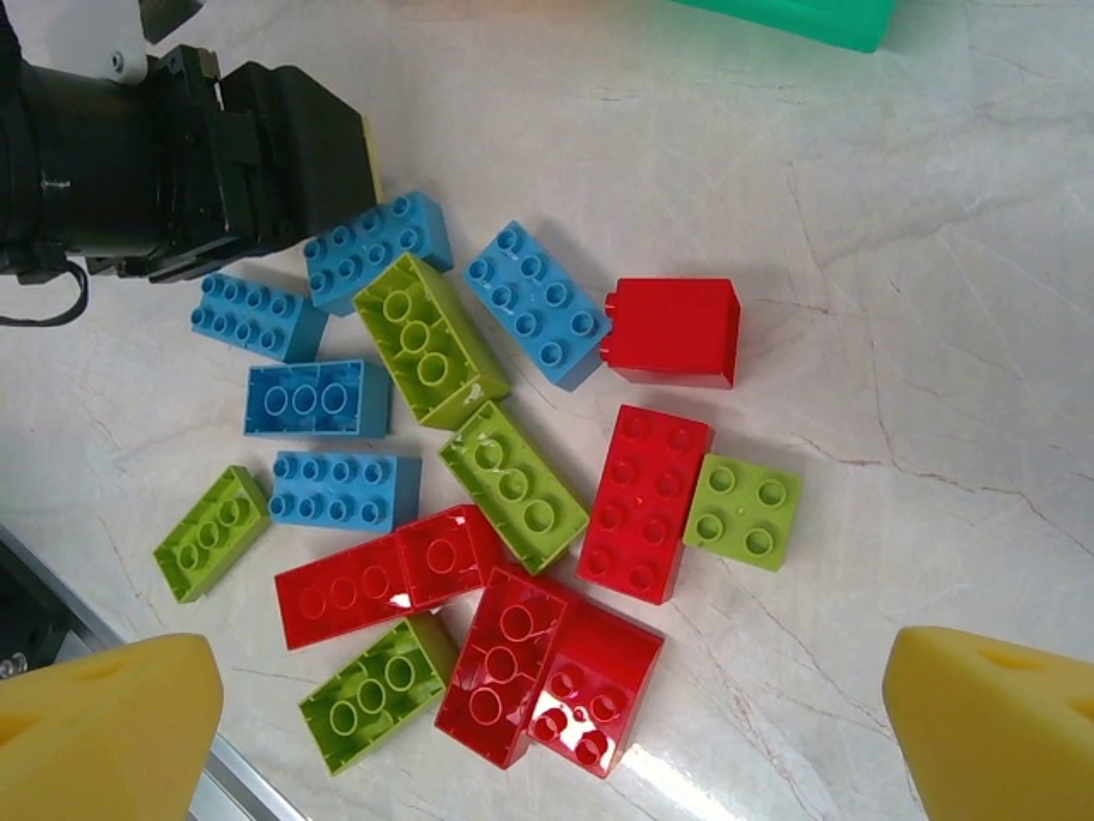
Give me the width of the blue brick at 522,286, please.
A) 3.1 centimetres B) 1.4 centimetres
A)
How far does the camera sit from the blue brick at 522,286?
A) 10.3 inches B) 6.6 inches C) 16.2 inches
A)
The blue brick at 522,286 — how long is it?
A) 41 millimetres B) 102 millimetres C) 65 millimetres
C)
